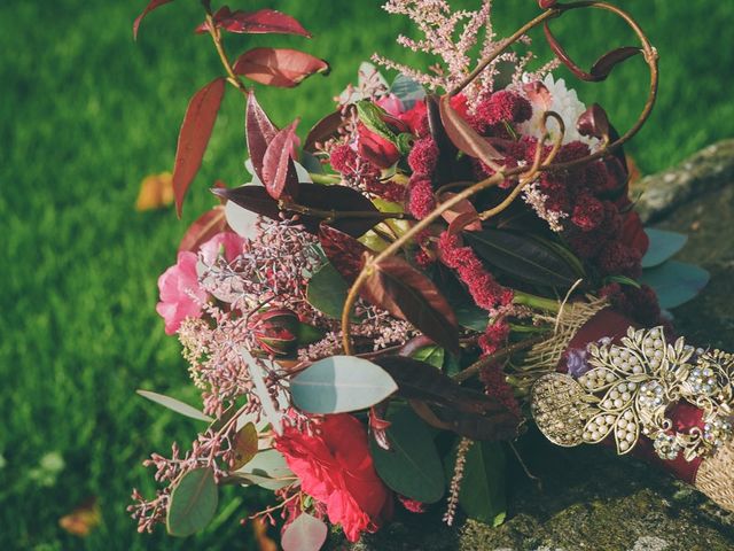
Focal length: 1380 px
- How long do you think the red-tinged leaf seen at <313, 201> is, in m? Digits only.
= 0.088
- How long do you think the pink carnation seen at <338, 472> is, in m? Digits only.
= 0.070
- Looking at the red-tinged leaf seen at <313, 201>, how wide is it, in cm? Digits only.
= 2.4
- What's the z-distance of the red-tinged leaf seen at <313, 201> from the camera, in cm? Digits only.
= 72.3
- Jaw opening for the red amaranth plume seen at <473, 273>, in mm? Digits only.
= 13
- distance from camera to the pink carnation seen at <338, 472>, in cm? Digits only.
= 72.7
